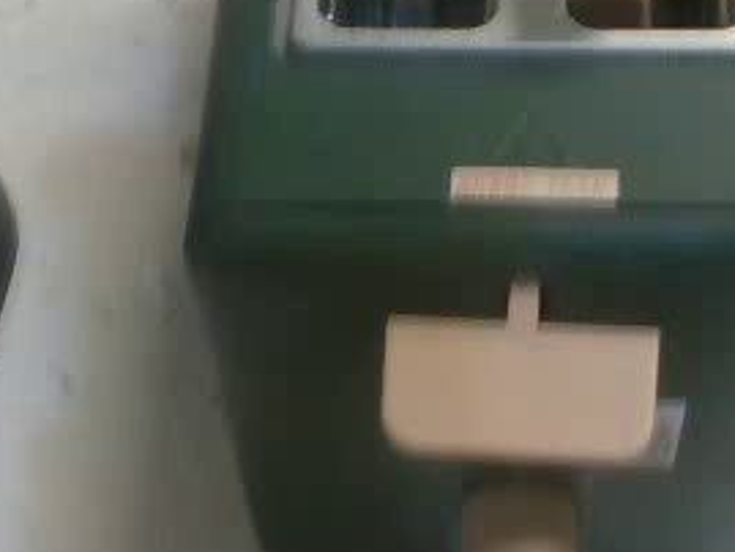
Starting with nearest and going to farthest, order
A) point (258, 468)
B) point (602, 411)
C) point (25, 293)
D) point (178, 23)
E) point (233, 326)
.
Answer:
point (602, 411)
point (233, 326)
point (258, 468)
point (25, 293)
point (178, 23)

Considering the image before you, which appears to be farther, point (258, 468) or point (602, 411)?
point (258, 468)

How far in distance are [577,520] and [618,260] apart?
101 millimetres

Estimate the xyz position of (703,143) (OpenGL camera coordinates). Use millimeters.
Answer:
(61, 24, -304)

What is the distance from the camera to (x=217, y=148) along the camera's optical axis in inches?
12.20

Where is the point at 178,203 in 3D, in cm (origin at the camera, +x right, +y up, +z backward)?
(-5.6, 2.1, -49.4)

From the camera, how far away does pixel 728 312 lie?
1.016 ft

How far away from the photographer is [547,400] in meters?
0.29

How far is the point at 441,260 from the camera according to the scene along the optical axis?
0.30 m

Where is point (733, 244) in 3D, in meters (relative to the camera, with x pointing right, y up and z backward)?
(0.066, 0.006, -0.296)

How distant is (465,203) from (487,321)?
0.92 inches

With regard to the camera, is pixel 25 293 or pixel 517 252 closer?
pixel 517 252

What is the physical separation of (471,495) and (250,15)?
0.12 meters

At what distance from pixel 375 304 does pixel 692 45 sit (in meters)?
0.08

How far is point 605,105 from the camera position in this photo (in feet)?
1.01

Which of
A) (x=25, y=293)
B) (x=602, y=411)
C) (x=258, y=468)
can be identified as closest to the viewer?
(x=602, y=411)

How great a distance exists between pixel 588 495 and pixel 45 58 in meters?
0.24

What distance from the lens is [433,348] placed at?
29.9 cm

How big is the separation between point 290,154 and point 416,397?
0.05m

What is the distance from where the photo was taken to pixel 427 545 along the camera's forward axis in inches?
16.03

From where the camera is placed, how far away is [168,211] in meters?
0.49

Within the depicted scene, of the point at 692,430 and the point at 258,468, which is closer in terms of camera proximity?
the point at 692,430

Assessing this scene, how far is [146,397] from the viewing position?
458 mm
